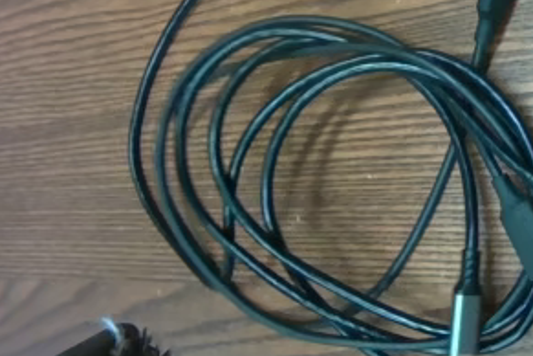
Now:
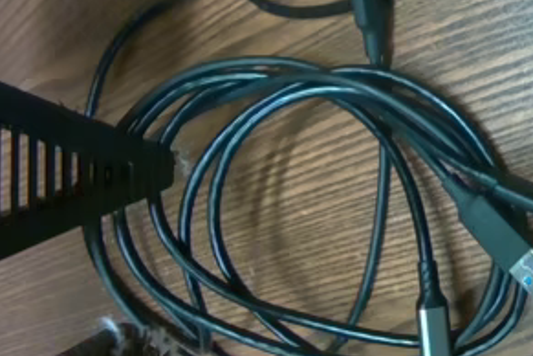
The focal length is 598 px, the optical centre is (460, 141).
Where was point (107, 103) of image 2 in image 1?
[195, 16]
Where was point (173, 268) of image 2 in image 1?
[215, 195]
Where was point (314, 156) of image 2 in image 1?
[394, 125]
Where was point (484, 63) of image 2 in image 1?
out of view
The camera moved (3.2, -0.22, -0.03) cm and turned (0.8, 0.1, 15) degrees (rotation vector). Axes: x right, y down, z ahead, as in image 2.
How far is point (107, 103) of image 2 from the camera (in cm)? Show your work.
Same point in image 1: (195, 16)
Lens distortion: small
With the camera's turn undone = (195, 16) rotated by (-0.8, -0.1, -15) degrees = (172, 97)
Parallax in x = 172 − 107 = 65 px
Pixels from centre = 172 − 460 = -288 px
Depth = (focal length × move right − pixels from centre × move ahead) / parallax = (598 × 3.2 − (-288) × (-0.03)) / 65 = (1913.6 − 8.64) / 65 = 1904.96 / 65 = 29.3 cm
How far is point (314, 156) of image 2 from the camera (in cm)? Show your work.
Same point in image 1: (394, 125)
Lens distortion: small
With the camera's turn undone = (394, 125) rotated by (-0.8, -0.1, -15) degrees = (392, 151)
Parallax in x = 392 − 314 = 78 px
Pixels from centre = 392 − 460 = -68 px
Depth = (focal length × move right − pixels from centre × move ahead) / parallax = (598 × 3.2 − (-68) × (-0.03)) / 78 = (1913.6 − 2.04) / 78 = 1911.56 / 78 = 24.5 cm
